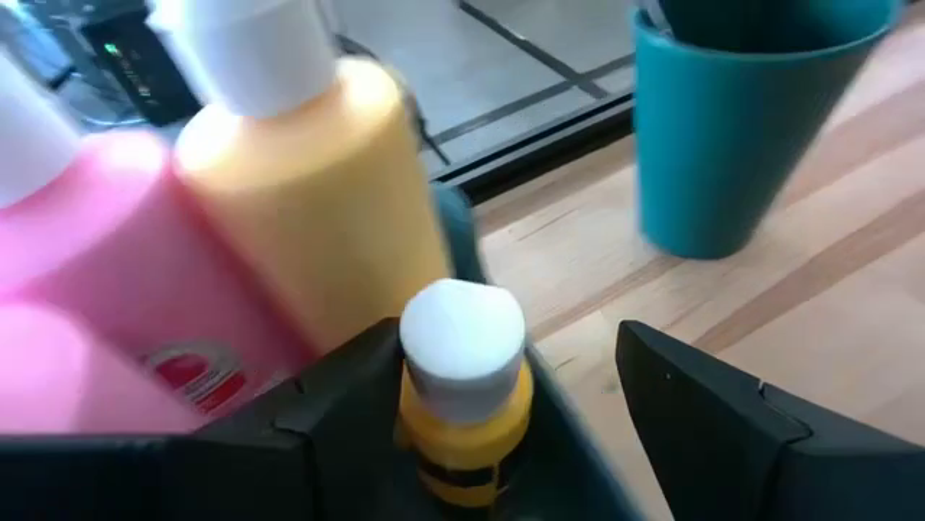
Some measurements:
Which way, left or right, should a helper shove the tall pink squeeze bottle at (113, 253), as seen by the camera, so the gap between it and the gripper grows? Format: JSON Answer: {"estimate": "left"}
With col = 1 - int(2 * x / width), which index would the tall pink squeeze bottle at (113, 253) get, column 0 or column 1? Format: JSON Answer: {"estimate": "column 1"}
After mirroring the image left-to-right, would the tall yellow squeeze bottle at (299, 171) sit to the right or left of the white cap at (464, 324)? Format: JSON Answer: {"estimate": "right"}
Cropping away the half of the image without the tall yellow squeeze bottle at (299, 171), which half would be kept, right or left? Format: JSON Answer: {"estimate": "left"}
